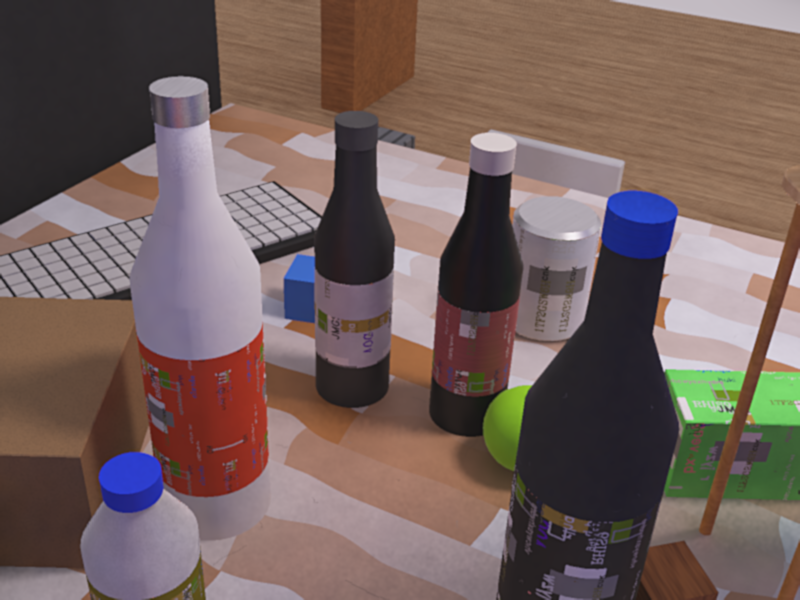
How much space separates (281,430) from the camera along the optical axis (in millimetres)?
731

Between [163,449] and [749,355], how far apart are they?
1.689 feet

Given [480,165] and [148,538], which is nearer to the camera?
[148,538]

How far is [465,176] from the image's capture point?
3.660ft

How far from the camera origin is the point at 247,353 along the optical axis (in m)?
0.572

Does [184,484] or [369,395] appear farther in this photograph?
[369,395]

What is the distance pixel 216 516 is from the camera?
0.625 m

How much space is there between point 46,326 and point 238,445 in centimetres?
17.5

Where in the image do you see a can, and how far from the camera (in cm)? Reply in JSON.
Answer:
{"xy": [554, 265], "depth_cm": 79.5}

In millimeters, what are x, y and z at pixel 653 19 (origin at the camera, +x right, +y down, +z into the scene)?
(1226, -1356, 4620)

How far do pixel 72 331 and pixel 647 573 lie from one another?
0.412 meters

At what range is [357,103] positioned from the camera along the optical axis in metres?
3.459

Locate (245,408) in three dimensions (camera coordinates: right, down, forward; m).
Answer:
(-0.096, 0.067, 0.591)

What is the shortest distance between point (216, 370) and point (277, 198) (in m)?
0.478

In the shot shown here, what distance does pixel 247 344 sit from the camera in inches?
22.40

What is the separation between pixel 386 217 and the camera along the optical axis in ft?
2.276

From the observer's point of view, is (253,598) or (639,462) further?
(253,598)

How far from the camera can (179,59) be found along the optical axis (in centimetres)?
119.2
